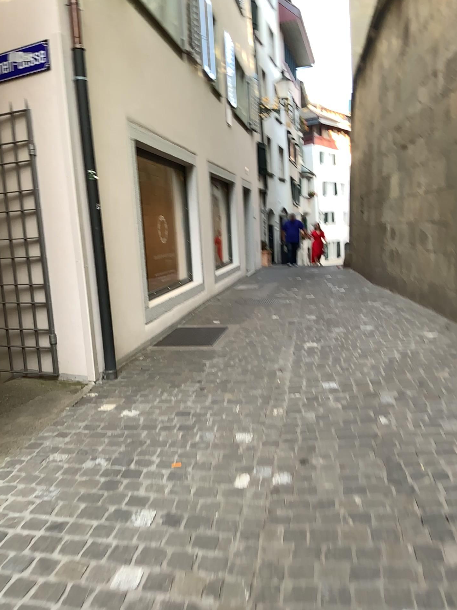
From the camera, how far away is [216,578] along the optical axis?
181 cm

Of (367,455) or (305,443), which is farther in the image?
(305,443)

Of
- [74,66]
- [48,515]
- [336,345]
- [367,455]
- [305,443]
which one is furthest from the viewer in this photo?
[336,345]

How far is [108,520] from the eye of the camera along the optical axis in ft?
7.08

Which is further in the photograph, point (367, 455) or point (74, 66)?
point (74, 66)

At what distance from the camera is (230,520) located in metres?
2.15

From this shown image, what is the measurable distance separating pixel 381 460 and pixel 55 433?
1874 millimetres

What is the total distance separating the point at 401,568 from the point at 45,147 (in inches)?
140

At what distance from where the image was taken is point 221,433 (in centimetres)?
300

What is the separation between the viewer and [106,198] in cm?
435

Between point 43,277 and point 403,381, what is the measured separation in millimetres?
2868

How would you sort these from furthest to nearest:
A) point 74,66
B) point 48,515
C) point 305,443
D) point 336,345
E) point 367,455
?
point 336,345 > point 74,66 > point 305,443 > point 367,455 > point 48,515

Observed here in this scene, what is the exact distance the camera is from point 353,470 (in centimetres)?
248

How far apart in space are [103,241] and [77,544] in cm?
263

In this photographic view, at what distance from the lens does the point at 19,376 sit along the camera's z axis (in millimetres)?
4439

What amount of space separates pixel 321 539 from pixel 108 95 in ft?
13.1

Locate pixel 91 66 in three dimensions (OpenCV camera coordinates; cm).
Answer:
(-107, -186, 395)

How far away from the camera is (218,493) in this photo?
236cm

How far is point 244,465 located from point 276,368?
1.66 m

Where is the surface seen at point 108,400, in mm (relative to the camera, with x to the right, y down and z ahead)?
(-860, 682, 3672)

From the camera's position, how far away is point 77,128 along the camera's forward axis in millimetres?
3818

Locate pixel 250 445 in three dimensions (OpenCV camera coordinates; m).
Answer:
(0.12, 0.77, 2.83)
